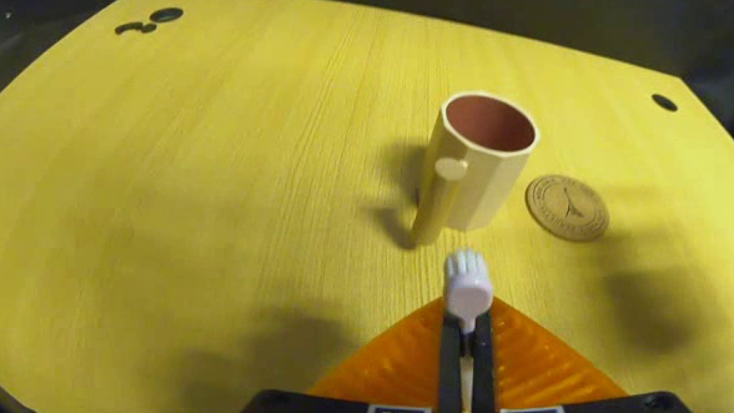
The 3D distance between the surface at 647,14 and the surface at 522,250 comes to 54.7 centimetres.
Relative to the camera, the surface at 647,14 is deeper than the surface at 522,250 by 15.6 centimetres.
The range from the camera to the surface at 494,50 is 53.9 centimetres.
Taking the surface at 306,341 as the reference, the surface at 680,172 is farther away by 15.0 centimetres.
